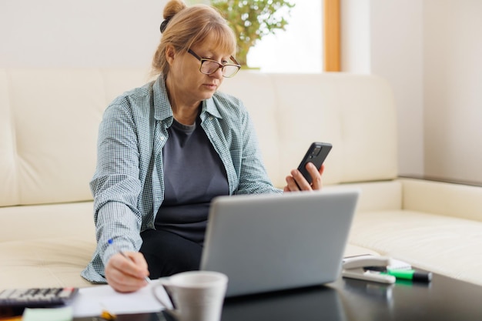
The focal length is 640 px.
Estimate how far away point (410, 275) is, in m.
1.27
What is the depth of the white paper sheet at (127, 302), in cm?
109.5
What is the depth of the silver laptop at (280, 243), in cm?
105.1
